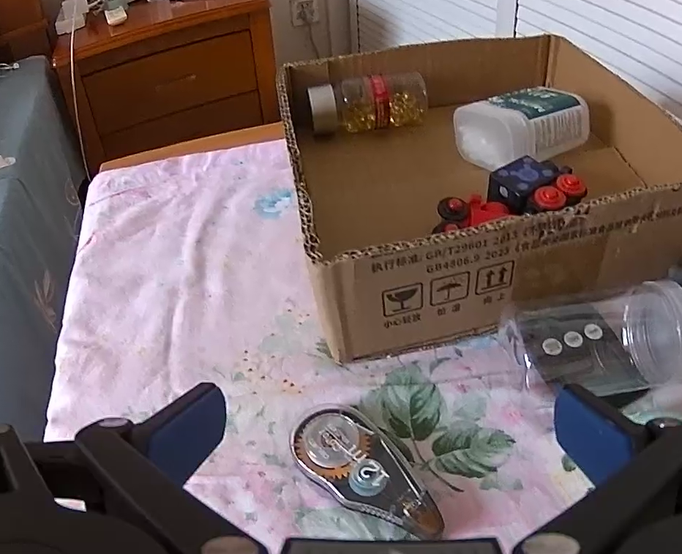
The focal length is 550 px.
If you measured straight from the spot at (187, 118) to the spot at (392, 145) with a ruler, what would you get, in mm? The spot at (187, 118) and the spot at (392, 145) sit about 871 millimeters from each other.
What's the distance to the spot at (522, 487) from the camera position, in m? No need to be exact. From the lens, the spot at (522, 487) is about 0.23 meters away.
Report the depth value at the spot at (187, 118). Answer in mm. Seen from the camera, the spot at (187, 118) lies at a depth of 1159 millimeters.
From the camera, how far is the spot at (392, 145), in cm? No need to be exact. The spot at (392, 145) lies at roughly 42 centimeters from the camera.
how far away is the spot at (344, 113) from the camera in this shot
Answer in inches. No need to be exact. From where the picture was taken, the spot at (344, 113) is about 16 inches away.
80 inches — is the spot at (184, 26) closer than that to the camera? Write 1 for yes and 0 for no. 1
